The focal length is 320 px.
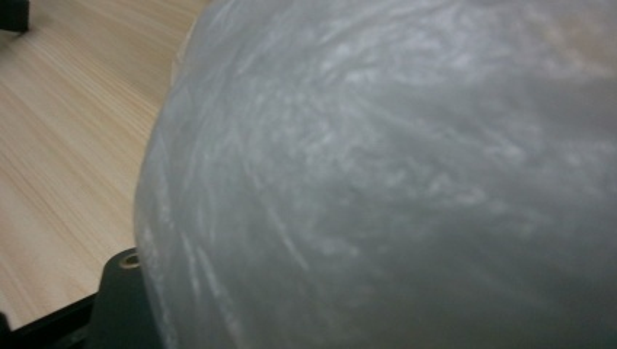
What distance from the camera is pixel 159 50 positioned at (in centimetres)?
21.1

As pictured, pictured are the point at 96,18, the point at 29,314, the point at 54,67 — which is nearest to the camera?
the point at 29,314

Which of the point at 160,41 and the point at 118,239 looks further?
the point at 160,41

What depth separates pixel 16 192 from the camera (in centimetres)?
16.9

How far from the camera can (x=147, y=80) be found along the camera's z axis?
19.8 centimetres

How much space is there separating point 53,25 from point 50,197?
0.512 ft

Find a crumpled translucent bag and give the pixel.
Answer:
[408,181]

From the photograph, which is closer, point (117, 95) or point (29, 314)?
point (29, 314)

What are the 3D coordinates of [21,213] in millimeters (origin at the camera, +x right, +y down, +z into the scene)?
(-148, 20, 162)

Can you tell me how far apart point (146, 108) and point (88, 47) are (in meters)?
0.09

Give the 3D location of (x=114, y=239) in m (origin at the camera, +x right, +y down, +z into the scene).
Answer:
(-0.092, 0.031, 0.150)

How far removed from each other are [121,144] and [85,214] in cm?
4.2

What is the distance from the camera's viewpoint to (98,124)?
0.609 feet

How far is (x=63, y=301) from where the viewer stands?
0.14m

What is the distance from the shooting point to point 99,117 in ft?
0.62

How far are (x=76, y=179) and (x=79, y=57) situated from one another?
103mm

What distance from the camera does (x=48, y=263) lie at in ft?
0.48

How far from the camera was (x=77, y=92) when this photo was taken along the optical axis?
200 mm
